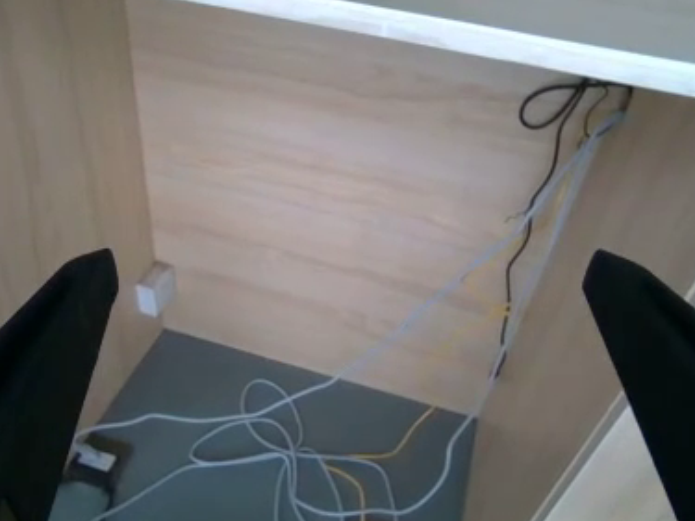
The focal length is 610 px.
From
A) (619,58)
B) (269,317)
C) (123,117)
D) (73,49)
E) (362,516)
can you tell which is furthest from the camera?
(269,317)

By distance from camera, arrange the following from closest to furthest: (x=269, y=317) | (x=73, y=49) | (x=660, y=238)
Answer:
(x=660, y=238)
(x=73, y=49)
(x=269, y=317)

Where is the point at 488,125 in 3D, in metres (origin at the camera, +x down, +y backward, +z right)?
(-0.189, -0.871, 0.197)

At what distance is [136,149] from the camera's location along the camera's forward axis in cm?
101.5

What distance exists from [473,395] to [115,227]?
774 millimetres

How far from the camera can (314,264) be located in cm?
111.1

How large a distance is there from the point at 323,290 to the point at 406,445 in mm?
350

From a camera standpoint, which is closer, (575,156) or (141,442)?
(575,156)

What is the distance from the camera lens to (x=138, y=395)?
3.973 feet

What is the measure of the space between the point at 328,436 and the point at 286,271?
0.339m

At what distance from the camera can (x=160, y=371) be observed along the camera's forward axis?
1252 mm

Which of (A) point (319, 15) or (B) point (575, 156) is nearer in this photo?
(A) point (319, 15)

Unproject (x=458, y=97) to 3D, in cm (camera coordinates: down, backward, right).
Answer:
(-22.4, -85.4, 15.2)

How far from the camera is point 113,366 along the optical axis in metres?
1.172

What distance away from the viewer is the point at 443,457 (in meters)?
1.164

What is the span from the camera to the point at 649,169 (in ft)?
2.061

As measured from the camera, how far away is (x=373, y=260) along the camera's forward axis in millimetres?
1072

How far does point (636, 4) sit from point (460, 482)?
916 millimetres

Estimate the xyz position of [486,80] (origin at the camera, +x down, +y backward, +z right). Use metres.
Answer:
(-0.240, -0.832, 0.185)

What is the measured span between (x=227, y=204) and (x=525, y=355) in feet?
1.849

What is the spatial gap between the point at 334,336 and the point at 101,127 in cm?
59.4

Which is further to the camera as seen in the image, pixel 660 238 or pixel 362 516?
pixel 362 516

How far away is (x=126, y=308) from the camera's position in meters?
1.150
